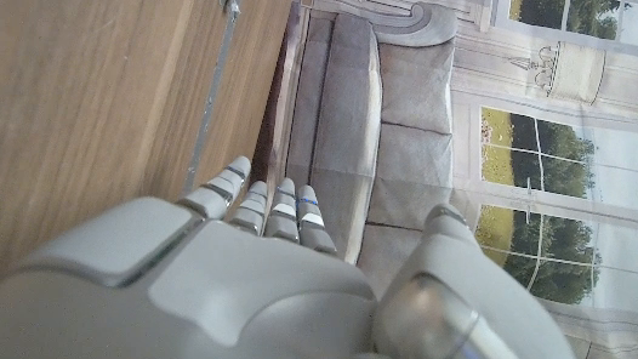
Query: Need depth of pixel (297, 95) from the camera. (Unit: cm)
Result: roughly 53.1 centimeters
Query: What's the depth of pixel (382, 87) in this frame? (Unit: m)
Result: roughly 0.540 meters
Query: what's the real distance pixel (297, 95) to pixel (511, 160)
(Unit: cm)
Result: roughly 45.1 centimeters
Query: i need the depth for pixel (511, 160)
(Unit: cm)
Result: roughly 53.0 centimeters
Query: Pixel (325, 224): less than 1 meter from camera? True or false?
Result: true
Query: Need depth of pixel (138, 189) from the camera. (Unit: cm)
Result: roughly 20.6 centimeters
